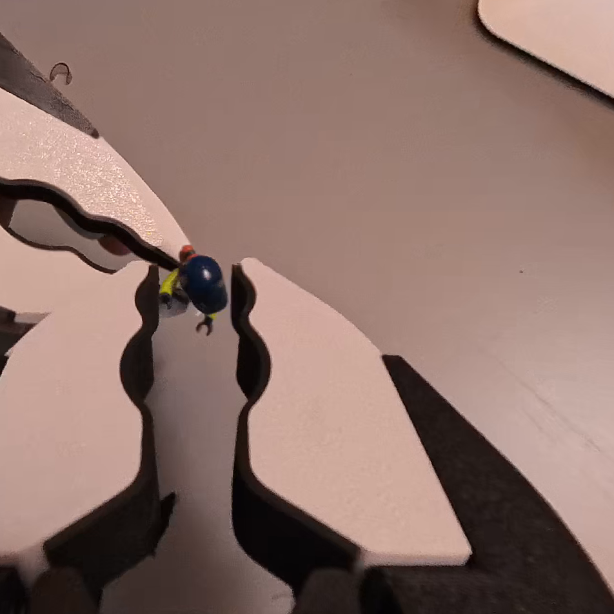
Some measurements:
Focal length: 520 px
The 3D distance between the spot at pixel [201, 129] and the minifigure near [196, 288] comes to 16.6 centimetres.
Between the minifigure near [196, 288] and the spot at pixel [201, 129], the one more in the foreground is the minifigure near [196, 288].
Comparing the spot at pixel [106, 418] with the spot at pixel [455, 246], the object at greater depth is the spot at pixel [455, 246].
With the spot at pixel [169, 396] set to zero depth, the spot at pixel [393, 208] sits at 4.2 centimetres.
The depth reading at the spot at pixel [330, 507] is 7.1 centimetres.
